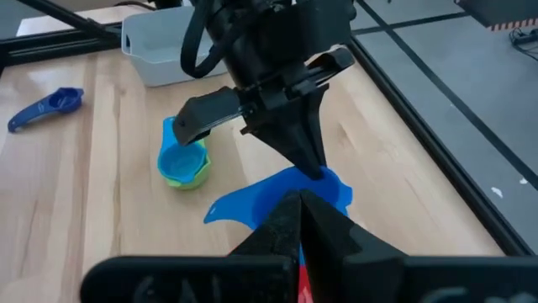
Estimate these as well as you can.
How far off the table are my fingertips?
I'd estimate 10.5 inches.
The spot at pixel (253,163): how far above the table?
It's 0.0 inches up.
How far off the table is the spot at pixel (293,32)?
Its height is 10.3 inches.
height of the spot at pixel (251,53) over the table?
It's 9.4 inches up.
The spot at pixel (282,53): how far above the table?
It's 9.7 inches up.
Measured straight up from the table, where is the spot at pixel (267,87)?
It's 8.8 inches up.
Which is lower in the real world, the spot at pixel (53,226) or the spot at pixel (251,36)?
It's the spot at pixel (53,226).
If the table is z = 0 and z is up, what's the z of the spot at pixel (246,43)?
Its height is 9.6 inches.
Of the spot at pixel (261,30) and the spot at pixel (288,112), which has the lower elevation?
The spot at pixel (288,112) is lower.
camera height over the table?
The camera is at 14.4 inches.
